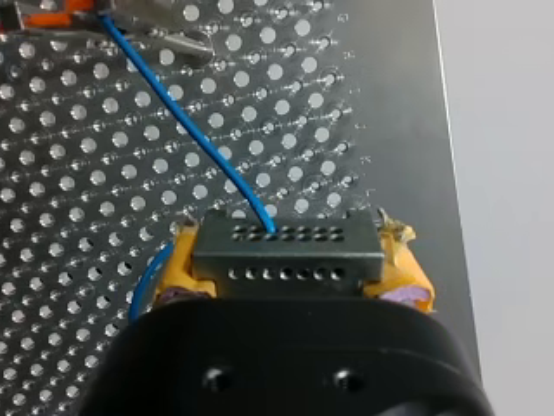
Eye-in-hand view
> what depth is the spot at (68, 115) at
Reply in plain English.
12.5 inches.
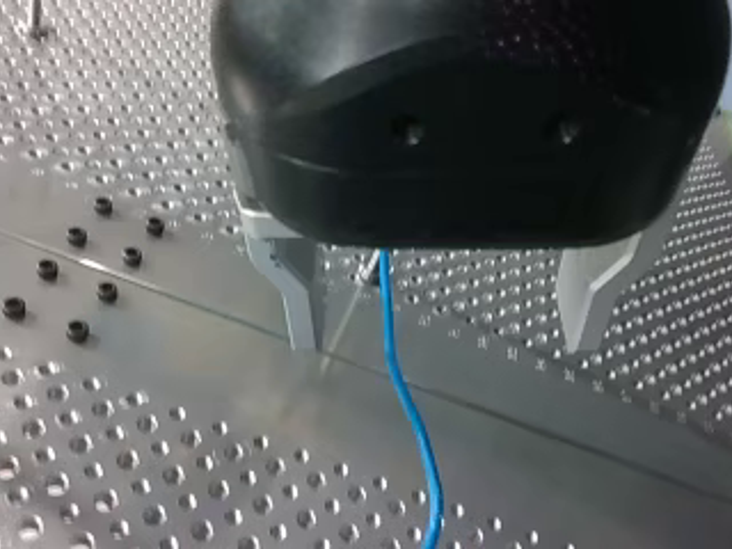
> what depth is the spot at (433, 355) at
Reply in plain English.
16.0 inches.
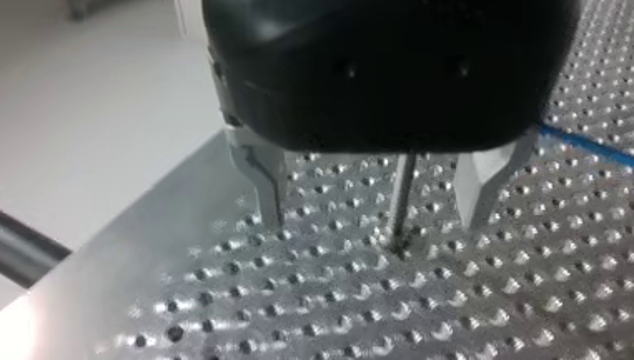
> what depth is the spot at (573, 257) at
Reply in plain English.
10.2 inches.
